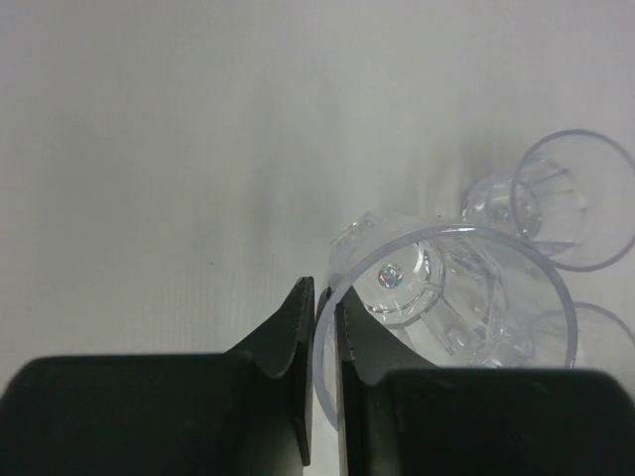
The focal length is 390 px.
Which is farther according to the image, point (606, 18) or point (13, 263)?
point (606, 18)

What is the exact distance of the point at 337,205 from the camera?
302 mm

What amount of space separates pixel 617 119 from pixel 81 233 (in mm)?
439

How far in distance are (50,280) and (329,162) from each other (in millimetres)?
231

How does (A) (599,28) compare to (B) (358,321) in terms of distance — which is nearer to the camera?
(B) (358,321)

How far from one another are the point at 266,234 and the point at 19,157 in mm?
197

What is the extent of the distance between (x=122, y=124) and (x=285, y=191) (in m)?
0.136

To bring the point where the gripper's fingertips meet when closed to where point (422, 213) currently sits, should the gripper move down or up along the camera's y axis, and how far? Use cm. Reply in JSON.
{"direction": "up", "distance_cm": 3.9}

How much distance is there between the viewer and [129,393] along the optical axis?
32 millimetres

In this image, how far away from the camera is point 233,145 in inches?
11.84

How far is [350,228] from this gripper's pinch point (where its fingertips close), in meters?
0.154

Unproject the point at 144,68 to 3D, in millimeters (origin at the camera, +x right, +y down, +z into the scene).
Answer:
(-139, -133, 300)

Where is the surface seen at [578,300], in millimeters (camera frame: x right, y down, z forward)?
(207, 50, 310)

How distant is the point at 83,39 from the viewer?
299 mm

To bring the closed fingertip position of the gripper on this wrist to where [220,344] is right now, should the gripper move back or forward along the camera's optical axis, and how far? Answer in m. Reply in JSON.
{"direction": "forward", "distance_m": 0.144}

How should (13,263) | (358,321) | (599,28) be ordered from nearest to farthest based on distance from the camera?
(358,321) < (13,263) < (599,28)

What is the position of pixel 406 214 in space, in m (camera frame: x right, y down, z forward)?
(0.065, -0.019, 0.303)

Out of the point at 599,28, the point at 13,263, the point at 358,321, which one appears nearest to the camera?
the point at 358,321

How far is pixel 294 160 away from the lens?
302mm

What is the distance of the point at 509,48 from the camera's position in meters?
0.316

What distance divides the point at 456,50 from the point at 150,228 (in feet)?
0.927

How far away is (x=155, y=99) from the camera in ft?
0.983

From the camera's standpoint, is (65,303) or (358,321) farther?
(65,303)

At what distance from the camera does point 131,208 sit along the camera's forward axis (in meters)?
0.295

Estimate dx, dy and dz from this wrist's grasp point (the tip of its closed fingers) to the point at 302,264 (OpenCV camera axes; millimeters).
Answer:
(-17, 1, 150)

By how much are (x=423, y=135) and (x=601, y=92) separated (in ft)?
0.515

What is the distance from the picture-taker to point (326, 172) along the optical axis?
0.303 metres
